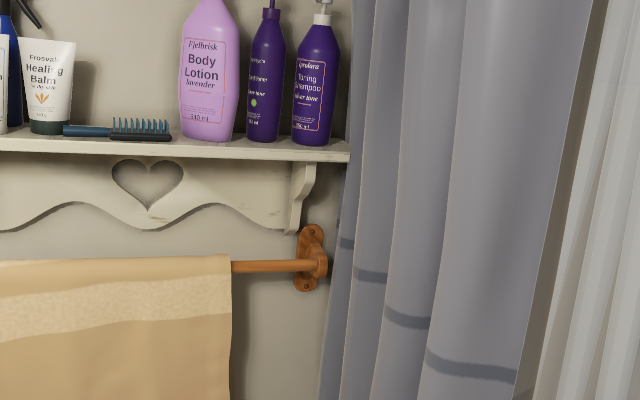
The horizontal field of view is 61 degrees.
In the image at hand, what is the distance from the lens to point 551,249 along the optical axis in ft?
1.637

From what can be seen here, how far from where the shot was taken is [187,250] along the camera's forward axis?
37.37 inches

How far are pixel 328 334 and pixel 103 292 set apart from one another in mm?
376

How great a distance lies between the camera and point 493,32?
19.07 inches

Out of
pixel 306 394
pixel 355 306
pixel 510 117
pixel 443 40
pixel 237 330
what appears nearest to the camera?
pixel 510 117

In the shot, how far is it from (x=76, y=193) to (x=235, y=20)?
367 millimetres

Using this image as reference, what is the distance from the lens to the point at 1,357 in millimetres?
816

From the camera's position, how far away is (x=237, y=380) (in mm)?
1061

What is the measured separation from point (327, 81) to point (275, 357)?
554 mm

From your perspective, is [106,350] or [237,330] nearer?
[106,350]

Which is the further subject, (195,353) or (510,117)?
(195,353)

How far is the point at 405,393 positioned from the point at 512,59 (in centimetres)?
44.7

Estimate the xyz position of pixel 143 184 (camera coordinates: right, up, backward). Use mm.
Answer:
(-289, 25, -892)

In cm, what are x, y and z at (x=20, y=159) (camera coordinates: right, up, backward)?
(-44.5, 6.0, -81.1)

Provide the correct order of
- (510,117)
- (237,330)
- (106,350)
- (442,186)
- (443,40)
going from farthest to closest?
(237,330) > (106,350) > (442,186) > (443,40) > (510,117)

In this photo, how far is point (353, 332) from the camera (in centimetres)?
82.4

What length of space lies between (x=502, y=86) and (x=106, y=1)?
1.949ft

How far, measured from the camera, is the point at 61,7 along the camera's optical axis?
780 mm

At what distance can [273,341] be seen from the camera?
105.9cm

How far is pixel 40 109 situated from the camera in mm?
731

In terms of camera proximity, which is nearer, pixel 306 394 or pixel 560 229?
pixel 560 229

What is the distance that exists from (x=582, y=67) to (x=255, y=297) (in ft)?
2.379

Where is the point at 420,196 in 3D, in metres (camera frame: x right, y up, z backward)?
(0.117, 0.004, -0.634)
